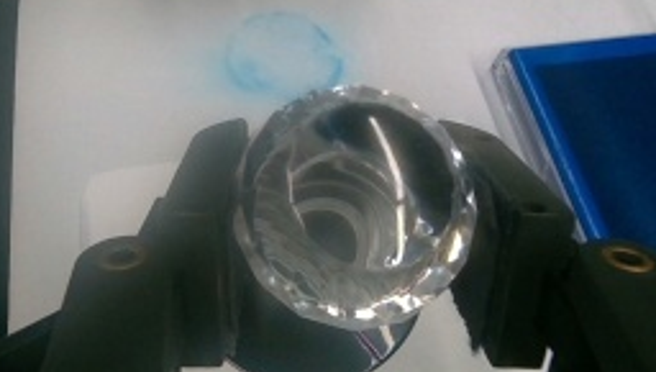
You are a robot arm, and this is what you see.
Give me the direct distance from the surface at <208, 147> to the crystal-topped stamp at <357, 203>. (in cm) Return JSON.
Answer: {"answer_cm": 2.8}
Which is the closer of the two, the surface at <285, 124> or the surface at <213, 93>? Return JSON.
Answer: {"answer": "surface at <285, 124>"}
the crystal-topped stamp at <357, 203> further than 4.4 centimeters from cam
Return JSON.
Answer: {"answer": true}
What's nearer the camera in this picture, the surface at <221, 329> or the surface at <636, 196>? Return JSON.
Answer: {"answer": "surface at <221, 329>"}
